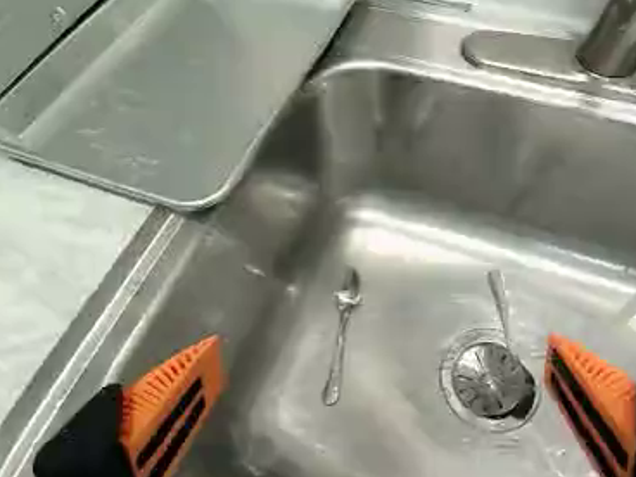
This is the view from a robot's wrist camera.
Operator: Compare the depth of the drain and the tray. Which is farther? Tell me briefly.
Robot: The drain is the farther one.
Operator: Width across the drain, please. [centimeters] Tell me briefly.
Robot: About 10 cm, judging by the image.
